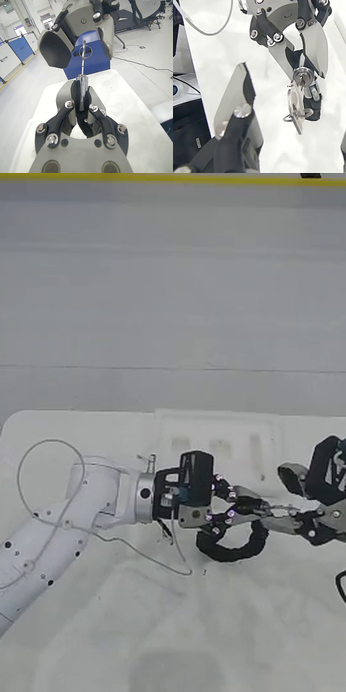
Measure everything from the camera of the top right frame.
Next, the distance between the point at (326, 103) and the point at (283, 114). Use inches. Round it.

4 inches.

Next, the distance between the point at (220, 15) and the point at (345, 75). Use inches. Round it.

15 inches.

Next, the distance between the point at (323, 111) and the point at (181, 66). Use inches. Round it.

43 inches.

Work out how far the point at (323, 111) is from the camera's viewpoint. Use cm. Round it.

42 centimetres.

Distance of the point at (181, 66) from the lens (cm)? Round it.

129 centimetres.

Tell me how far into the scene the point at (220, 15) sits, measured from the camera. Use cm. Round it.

53 centimetres.

